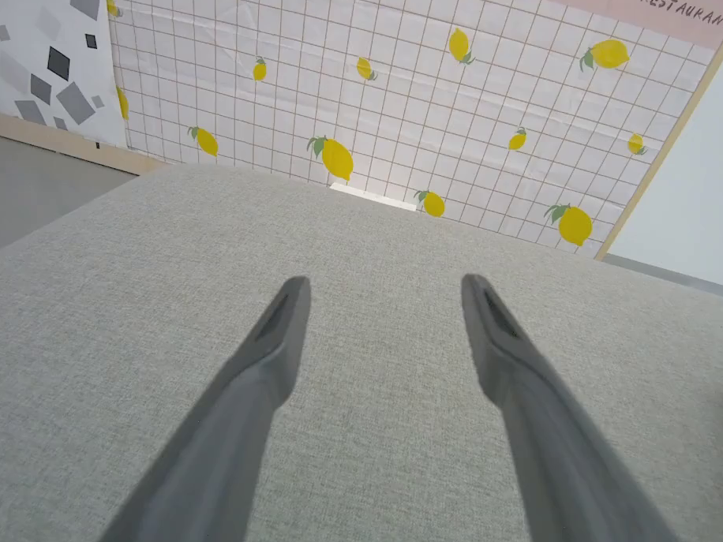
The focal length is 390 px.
**Give me the depth of the surface at column 709, row 414.
1) 180.2 cm
2) 92.4 cm
3) 47.4 cm
4) 24.3 cm**
4

**Distance, the lemon-patterned panel located at column 380, row 93 to the surface at column 683, row 203?
1) 83.6 cm
2) 39.3 cm
3) 18.4 cm**
1

**Can you estimate how far the surface at column 7, row 222 is from the surface at column 206, row 307?
1) 49.2 cm
2) 88.8 cm**
2

**quick q: the lemon-patterned panel located at column 380, row 93 farther from cam than the surface at column 206, row 307?
1) No
2) Yes**
2

**How far back from the lens is the surface at column 7, row 222?
1) 152.2 cm
2) 44.4 cm
3) 82.2 cm**
3

**Need to know how much deeper the surface at column 432, row 96 is than the surface at column 286, row 237.
1) 131.8 cm
2) 78.5 cm
3) 46.8 cm**
3

**Checking: how far is the surface at column 683, row 203 from my camera right now?
1) 208.1 cm
2) 95.9 cm
3) 980.3 cm
4) 451.7 cm**
2

